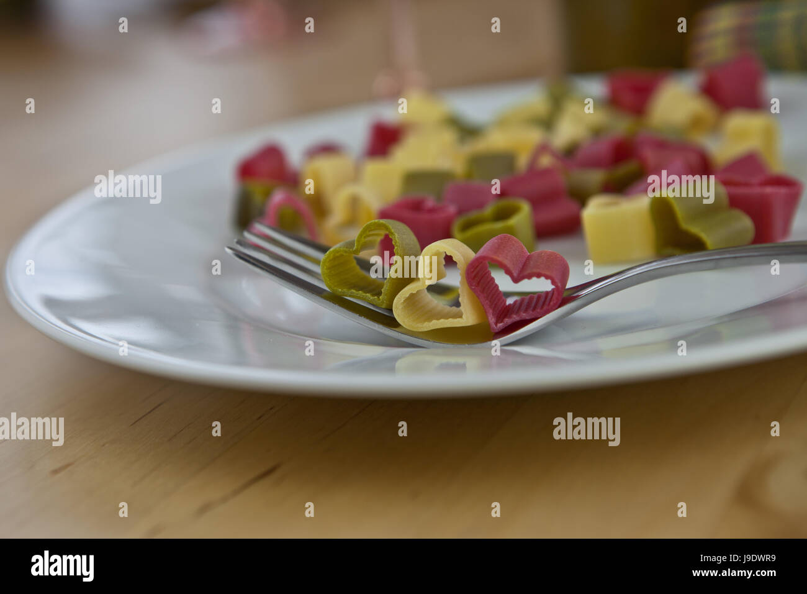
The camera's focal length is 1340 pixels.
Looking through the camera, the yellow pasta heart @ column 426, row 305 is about 0.271 m away.
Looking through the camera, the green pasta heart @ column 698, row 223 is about 0.307 m away.
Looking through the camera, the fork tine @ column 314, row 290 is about 0.278 m away.
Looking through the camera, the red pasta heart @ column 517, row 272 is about 0.273 m away.
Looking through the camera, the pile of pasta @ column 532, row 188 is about 0.341 m away.
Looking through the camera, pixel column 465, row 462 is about 0.249 m away.
